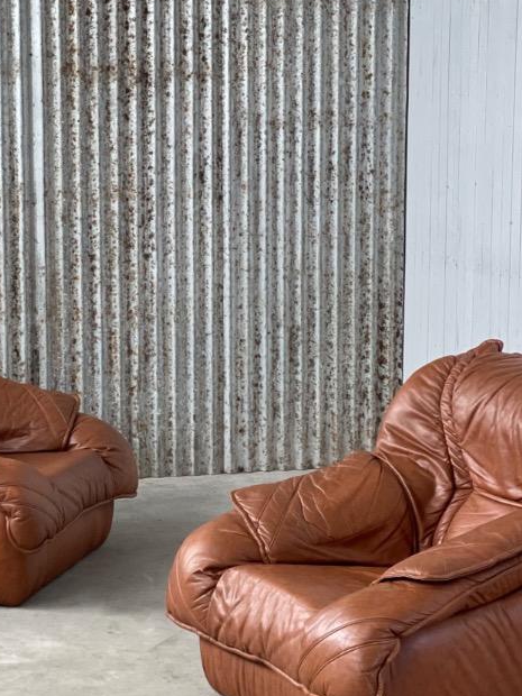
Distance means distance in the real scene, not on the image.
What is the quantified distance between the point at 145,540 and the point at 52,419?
58 cm

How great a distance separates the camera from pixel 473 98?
6.11 meters

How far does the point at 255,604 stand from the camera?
384 cm

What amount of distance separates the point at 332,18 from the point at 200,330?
57.6 inches

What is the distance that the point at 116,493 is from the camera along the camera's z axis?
5.50 metres

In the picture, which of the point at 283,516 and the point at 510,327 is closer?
the point at 283,516

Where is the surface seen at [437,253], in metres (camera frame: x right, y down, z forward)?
(0.74, -0.40, 6.52)

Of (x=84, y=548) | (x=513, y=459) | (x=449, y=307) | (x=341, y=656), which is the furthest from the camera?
(x=449, y=307)

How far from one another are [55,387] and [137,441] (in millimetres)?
428

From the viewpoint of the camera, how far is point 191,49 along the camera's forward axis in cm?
660

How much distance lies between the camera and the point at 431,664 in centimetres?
350

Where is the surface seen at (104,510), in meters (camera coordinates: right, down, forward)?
(-0.56, 0.58, 5.49)

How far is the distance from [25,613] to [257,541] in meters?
1.10

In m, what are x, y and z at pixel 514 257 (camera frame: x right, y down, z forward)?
(0.93, -0.33, 5.73)

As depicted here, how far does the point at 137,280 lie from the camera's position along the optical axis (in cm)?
665

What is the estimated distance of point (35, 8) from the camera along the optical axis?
6424 millimetres

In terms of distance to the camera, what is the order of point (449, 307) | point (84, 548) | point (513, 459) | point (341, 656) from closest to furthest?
1. point (341, 656)
2. point (513, 459)
3. point (84, 548)
4. point (449, 307)

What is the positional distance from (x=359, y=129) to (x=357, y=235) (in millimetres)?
460

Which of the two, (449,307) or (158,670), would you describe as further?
(449,307)

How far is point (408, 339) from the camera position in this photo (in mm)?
6869

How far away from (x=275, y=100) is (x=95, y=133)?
31.2 inches

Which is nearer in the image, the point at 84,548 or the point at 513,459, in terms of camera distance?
the point at 513,459

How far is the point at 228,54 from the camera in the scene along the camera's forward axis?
663 centimetres
